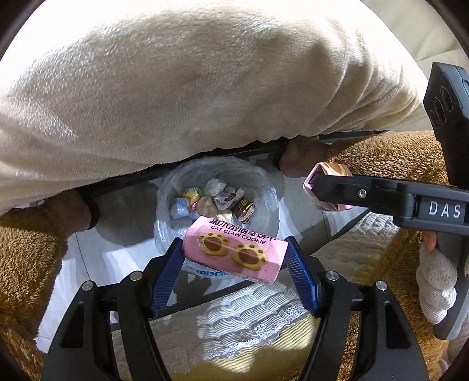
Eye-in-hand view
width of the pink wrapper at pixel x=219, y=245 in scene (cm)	3.0
